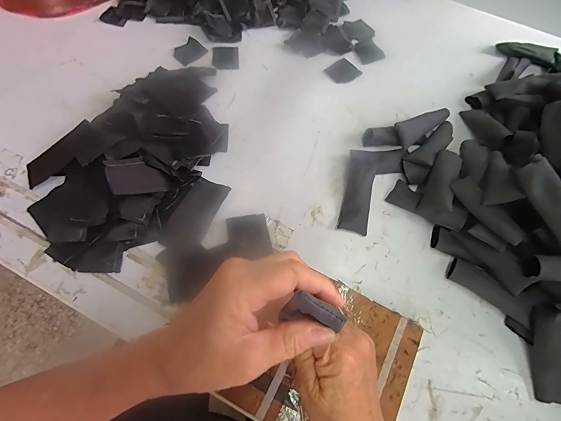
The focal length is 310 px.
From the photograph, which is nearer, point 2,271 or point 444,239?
point 444,239

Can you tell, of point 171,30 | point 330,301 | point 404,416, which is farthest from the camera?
point 171,30

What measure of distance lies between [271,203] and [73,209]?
26.7cm

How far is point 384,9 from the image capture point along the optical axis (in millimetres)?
641

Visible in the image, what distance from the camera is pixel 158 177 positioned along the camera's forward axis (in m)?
0.410

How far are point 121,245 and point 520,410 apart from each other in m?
0.528

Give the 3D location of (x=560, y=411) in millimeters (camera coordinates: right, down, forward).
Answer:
(325, 233, 356)

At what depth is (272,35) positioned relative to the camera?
23.39 inches

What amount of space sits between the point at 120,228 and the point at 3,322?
106.5cm

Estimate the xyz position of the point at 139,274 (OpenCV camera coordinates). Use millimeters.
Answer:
(-185, 84, 402)

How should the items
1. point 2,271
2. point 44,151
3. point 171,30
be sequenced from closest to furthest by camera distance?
point 44,151, point 171,30, point 2,271

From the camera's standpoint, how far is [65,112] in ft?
1.670

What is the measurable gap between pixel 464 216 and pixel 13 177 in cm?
64.1

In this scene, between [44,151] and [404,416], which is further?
[44,151]

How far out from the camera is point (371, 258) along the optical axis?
0.424 meters

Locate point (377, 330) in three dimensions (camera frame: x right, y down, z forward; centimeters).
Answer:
(12.0, 14.7, 37.5)

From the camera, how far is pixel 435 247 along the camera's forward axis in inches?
16.64

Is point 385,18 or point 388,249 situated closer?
point 388,249

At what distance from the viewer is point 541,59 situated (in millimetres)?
579

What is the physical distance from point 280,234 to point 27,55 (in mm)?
553

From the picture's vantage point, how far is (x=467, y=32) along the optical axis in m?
0.635

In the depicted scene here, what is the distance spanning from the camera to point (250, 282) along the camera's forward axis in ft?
0.560

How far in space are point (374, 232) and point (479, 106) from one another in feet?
1.007
